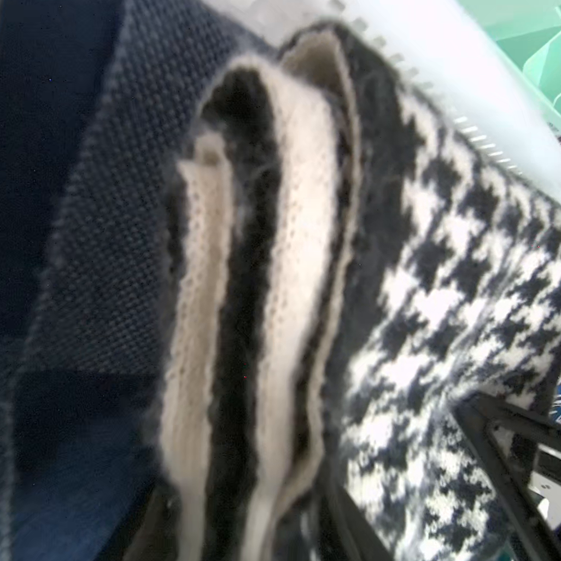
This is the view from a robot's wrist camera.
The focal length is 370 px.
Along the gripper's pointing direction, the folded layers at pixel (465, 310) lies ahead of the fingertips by 3.5 cm.
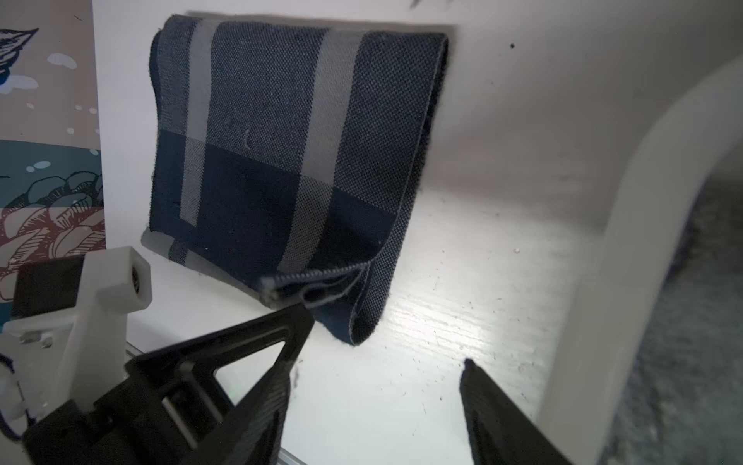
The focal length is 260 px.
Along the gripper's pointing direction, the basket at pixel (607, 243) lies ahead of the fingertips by 6.9 cm.
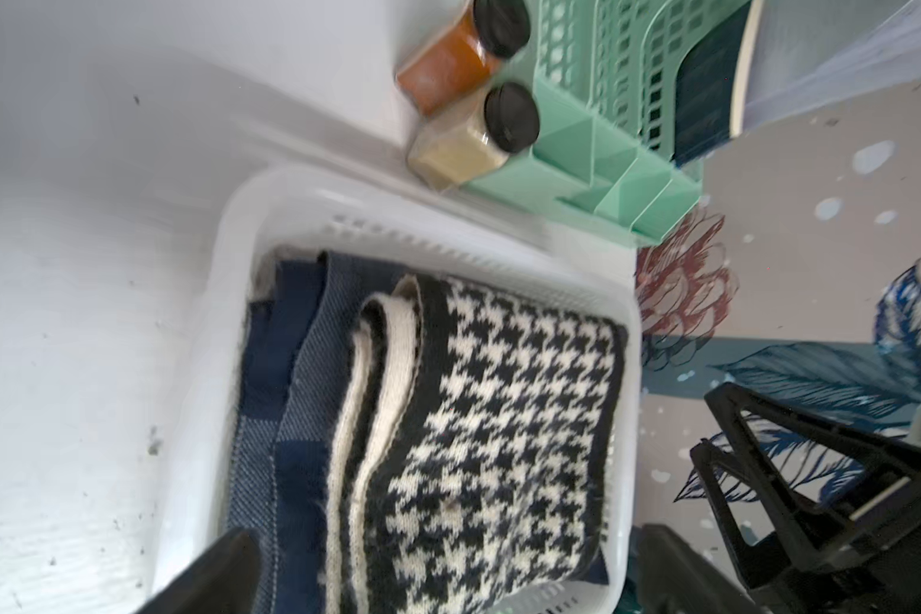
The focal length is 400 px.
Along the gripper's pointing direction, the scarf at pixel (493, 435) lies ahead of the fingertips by 12.5 cm.
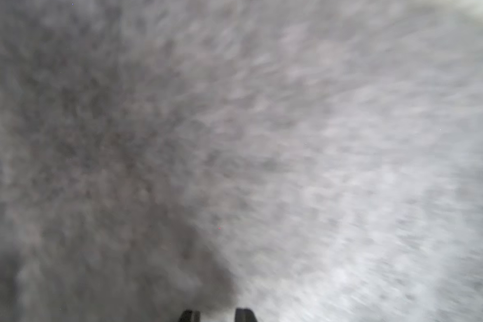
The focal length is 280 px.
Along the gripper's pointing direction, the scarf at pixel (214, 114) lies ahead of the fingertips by 1.7 cm.
